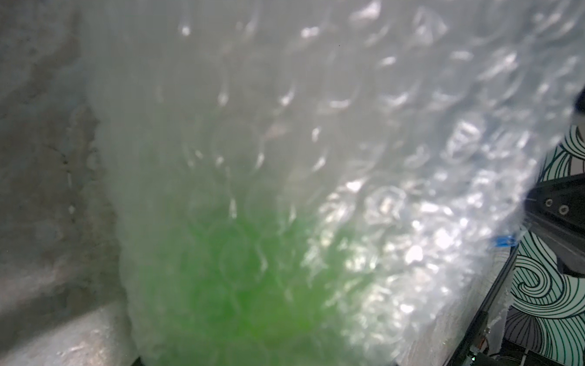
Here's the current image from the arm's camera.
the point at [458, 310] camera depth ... 0.434 meters
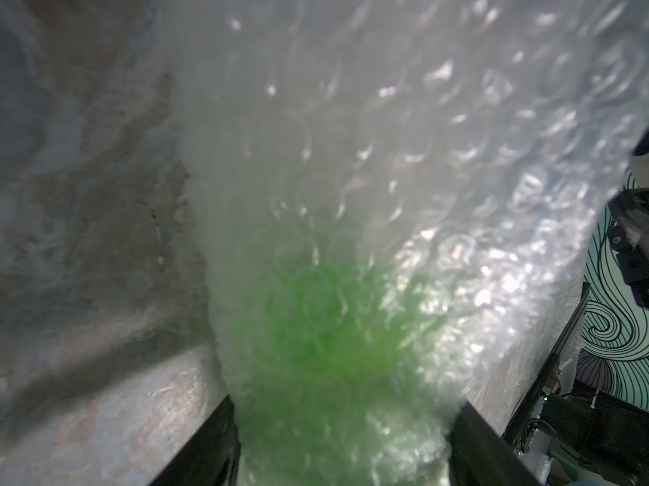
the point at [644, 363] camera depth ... 0.531 meters
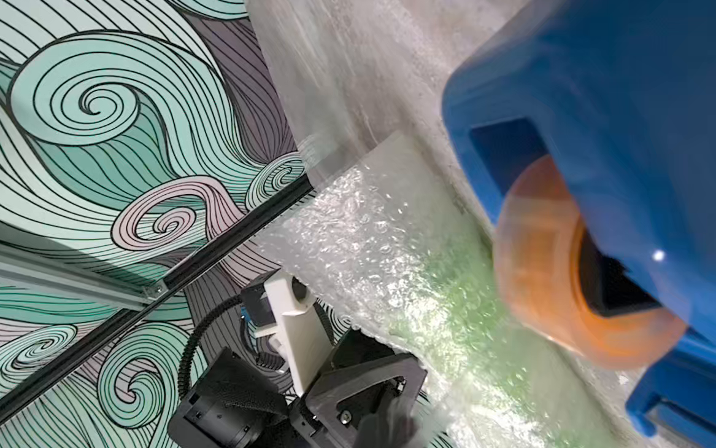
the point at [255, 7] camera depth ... 0.374 meters
